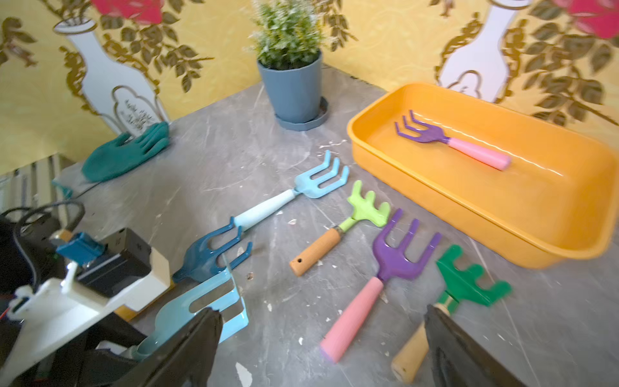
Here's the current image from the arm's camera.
Does the hand rake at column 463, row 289 fall inside the right half of the frame?
(A) no (B) yes
-> B
Suppose the picture is spun 180°: on which side of the hand rake does the pink handle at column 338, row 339 land, left or right?
(A) right (B) left
-> A
